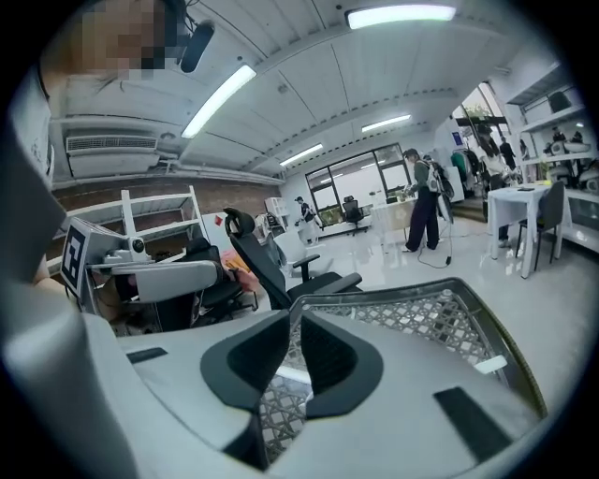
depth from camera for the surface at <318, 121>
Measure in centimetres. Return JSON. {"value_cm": 232.3}
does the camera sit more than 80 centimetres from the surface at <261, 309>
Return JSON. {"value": true}
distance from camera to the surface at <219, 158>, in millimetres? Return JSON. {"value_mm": 2538}
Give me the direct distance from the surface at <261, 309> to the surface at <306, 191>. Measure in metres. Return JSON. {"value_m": 3.748}
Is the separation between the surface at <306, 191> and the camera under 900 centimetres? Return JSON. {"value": true}
